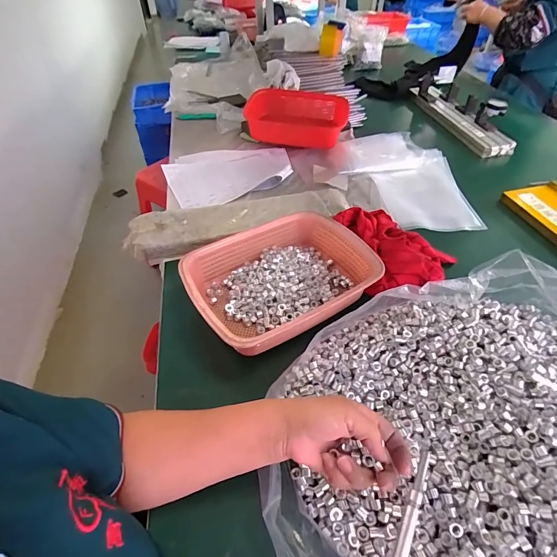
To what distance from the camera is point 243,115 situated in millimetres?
1046

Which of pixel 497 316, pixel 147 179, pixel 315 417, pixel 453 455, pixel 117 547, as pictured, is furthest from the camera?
pixel 147 179

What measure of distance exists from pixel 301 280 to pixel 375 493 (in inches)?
12.44

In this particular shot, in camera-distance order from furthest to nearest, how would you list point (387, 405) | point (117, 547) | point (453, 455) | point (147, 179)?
point (147, 179)
point (387, 405)
point (453, 455)
point (117, 547)

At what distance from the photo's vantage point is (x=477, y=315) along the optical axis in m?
0.489

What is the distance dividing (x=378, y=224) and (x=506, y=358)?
0.338 metres

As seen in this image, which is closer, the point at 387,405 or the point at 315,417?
the point at 315,417

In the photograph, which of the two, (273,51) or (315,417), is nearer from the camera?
(315,417)

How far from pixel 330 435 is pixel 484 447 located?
19.5 cm

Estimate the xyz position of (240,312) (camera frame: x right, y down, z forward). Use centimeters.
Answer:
(-6.2, 5.5, 56.1)

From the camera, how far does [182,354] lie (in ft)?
1.761

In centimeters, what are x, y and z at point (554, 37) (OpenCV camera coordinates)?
(89.7, -78.1, 111.2)

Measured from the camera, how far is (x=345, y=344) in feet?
1.616

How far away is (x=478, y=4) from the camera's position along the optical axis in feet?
4.032

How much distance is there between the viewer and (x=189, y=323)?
0.568 metres

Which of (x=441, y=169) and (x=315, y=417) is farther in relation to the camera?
(x=441, y=169)

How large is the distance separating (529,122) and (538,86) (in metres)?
0.209

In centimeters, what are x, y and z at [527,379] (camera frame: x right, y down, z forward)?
(29.6, 12.0, 40.7)

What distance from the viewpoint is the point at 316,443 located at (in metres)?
0.350

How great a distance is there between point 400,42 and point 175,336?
1854 mm

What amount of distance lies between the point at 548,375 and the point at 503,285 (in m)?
0.125

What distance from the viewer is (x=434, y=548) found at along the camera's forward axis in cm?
33.5

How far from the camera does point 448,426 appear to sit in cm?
40.9
